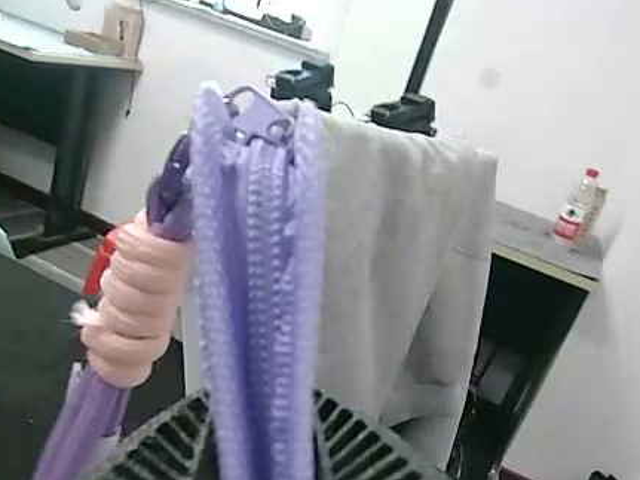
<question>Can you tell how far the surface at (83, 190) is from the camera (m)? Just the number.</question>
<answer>2.407</answer>
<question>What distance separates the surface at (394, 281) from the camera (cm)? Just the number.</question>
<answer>68.3</answer>
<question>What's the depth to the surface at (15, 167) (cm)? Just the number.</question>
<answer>245.8</answer>
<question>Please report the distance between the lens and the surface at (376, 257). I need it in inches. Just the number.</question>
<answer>25.9</answer>
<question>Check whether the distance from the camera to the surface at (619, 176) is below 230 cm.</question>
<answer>yes</answer>
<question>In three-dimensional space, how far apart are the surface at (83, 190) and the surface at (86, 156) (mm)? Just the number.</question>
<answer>124</answer>
